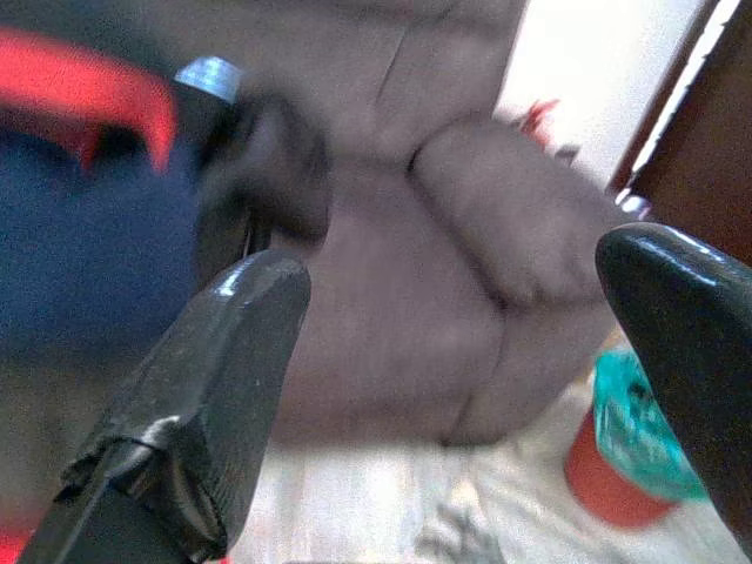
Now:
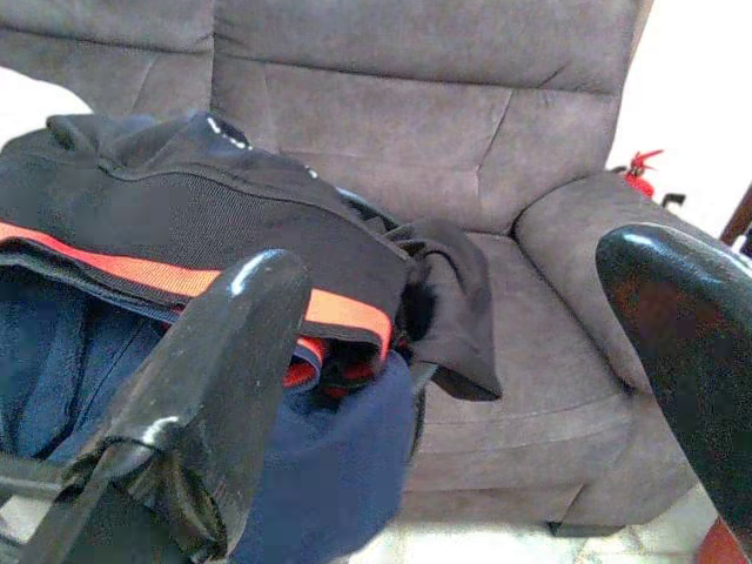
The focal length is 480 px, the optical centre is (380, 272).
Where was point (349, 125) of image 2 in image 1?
[240, 51]
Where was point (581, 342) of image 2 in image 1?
[462, 263]
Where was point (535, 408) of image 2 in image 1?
[415, 320]
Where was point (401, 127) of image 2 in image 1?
[294, 56]
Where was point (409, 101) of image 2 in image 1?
[302, 30]
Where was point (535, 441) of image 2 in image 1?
[415, 351]
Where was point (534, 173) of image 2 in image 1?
[428, 110]
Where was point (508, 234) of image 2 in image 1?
[405, 169]
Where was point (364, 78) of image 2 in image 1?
[255, 2]
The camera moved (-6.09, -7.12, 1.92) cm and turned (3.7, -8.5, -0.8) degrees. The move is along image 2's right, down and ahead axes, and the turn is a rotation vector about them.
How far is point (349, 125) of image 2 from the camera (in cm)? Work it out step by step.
Match in image 1: (240, 51)
Lens distortion: small
With the camera's turn undone = (240, 51) rotated by (-3.7, 8.5, 0.8) degrees = (320, 92)
Parallax in y = 92 − 125 = -33 px
Pixels from centre = 92 − 272 = -180 px
Depth = (focal length × move down − pixels from centre × move ahead) ÷ parallax = (480 × (-7.12) − (-180) × 1.92) ÷ (-33) = (-3417.6 − (-345.6)) ÷ (-33) = -3072 ÷ (-33) = 93.1 cm
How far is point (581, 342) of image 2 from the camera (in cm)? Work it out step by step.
Match in image 1: (462, 263)
Lens distortion: small
With the camera's turn undone = (462, 263) rotated by (-3.7, 8.5, 0.8) degrees = (538, 296)
Parallax in y = 296 − 342 = -46 px
Pixels from centre = 296 − 272 = 24 px
Depth = (focal length × move down − pixels from centre × move ahead) ÷ parallax = (480 × (-7.12) − 24 × 1.92) ÷ (-46) = (-3417.6 − 46.08) ÷ (-46) = -3463.68 ÷ (-46) = 75.3 cm
